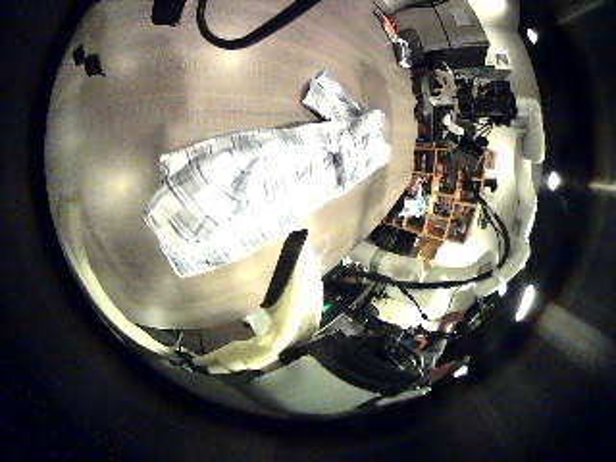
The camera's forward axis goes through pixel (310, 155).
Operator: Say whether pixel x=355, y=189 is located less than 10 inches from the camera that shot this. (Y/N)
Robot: N
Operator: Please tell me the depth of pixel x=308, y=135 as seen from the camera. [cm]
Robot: 23.8 centimetres
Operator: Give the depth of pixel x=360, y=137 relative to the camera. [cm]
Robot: 28.1 centimetres
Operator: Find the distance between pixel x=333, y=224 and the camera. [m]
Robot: 0.350 metres
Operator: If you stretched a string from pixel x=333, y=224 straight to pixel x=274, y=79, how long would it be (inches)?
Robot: 13.8 inches
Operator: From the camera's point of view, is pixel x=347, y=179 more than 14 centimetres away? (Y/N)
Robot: Y
